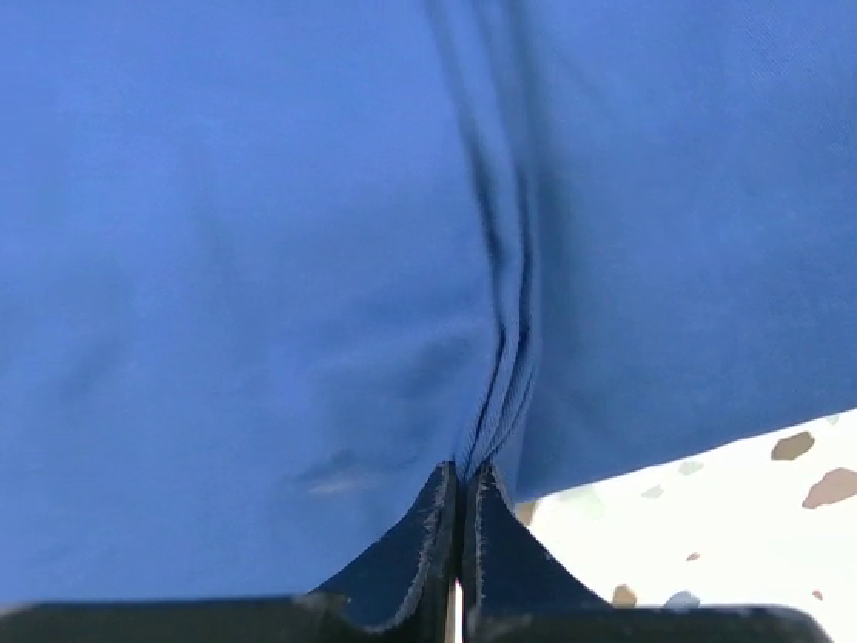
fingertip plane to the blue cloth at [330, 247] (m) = 0.071
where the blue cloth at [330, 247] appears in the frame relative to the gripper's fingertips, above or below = above
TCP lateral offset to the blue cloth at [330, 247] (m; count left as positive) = 0.044
